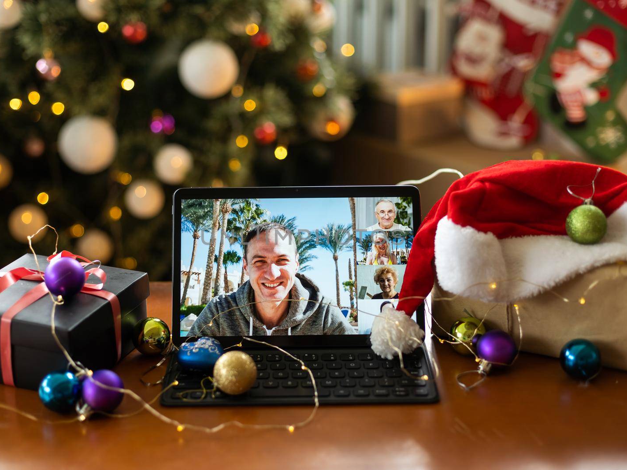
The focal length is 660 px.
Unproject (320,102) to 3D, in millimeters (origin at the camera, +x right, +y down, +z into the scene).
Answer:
(21, -401, 1997)

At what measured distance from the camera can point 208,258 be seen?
0.85 metres

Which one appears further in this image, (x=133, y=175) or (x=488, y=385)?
(x=133, y=175)

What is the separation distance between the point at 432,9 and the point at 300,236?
1.73 meters

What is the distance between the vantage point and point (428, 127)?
2.26m

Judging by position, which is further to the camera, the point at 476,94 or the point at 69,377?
the point at 476,94

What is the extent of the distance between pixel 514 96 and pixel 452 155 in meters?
0.30

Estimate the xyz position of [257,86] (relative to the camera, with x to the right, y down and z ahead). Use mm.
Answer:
(-162, -431, 1910)

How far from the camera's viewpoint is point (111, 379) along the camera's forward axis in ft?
2.27

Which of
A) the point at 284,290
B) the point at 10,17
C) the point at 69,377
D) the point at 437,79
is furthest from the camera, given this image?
the point at 437,79

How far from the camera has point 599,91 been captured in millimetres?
1929

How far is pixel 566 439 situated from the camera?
26.1 inches

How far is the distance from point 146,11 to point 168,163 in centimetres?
38

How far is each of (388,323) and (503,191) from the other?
0.71 feet

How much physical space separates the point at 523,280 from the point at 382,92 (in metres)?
1.54

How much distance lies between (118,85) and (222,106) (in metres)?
0.28

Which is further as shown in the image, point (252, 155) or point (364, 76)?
point (364, 76)

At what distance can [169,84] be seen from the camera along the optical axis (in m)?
1.82

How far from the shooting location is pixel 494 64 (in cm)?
217

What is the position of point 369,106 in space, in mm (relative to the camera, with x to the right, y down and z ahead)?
(194, -447, 2285)

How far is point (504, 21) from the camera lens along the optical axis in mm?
2108

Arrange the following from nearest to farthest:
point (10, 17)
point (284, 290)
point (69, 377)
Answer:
point (69, 377)
point (284, 290)
point (10, 17)

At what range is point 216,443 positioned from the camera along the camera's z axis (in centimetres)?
65
